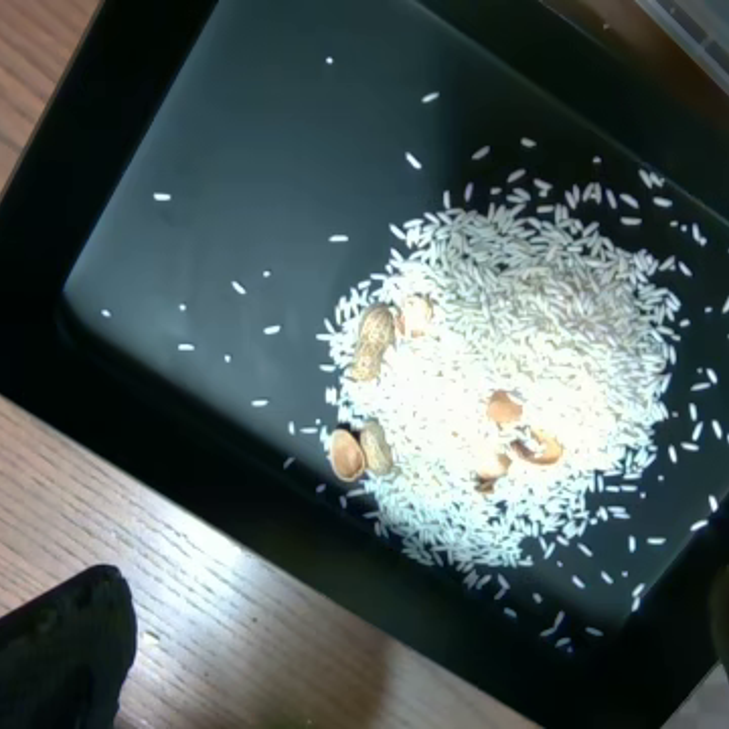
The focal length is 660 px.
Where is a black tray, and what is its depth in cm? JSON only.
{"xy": [280, 134], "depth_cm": 22.6}
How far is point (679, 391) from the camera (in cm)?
23.9
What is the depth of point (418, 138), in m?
0.23
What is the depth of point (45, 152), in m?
0.20
